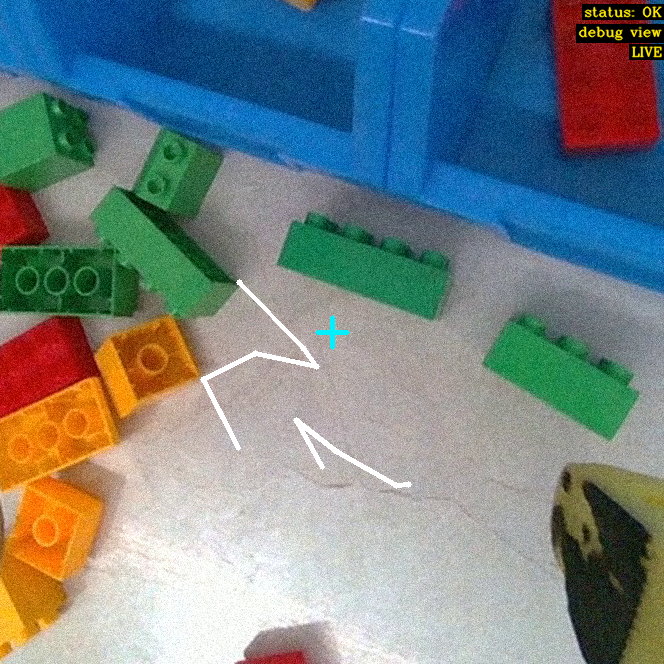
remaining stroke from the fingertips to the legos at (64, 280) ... 22 centimeters.
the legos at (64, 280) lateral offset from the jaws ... Left 10 centimeters.
